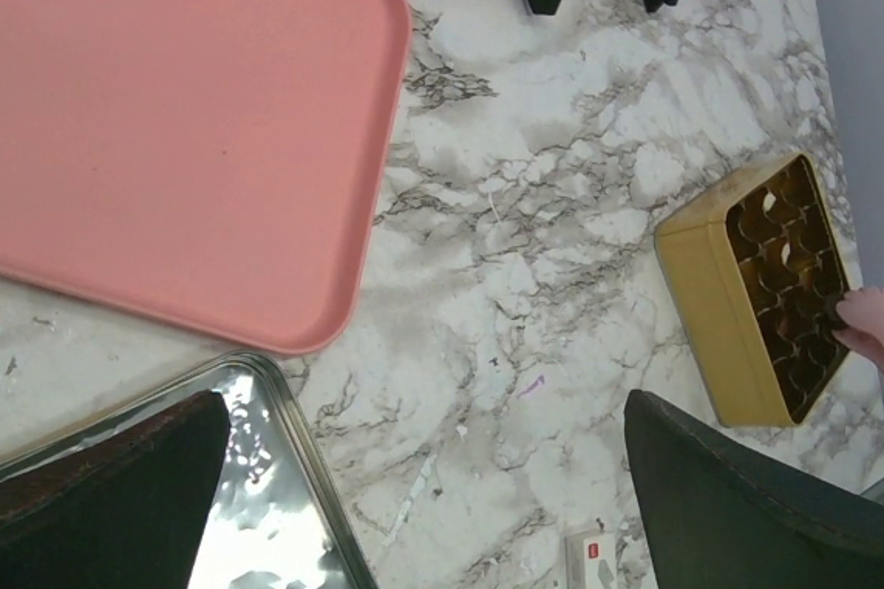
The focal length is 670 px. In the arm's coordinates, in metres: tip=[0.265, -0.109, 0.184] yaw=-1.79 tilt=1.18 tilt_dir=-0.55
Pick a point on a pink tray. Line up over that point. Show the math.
Pink tray: pixel (96, 112)
Where the gripper would land: (185, 428)
Gap right in the image ~ -0.046 m
Gap up in the image ~ 0.126 m
Image right, in the arm's axes = (cos(yaw), sin(yaw)) = (cos(-1.79), sin(-1.79)) = (-0.217, -0.976)
Image up, in the arm's axes = (-sin(yaw), cos(yaw)) = (0.976, -0.217)
Move = gap right * image right + gap up * image up = -0.046 * (-0.217, -0.976) + 0.126 * (0.976, -0.217) = (0.133, 0.018) m
New position = tip + move = (0.265, -0.109) + (0.133, 0.018) = (0.398, -0.091) m
Length of the move = sqrt(0.133**2 + 0.018**2) = 0.134 m
Lined up before the move (within 0.02 m)? 0.134 >= 0.02, so no
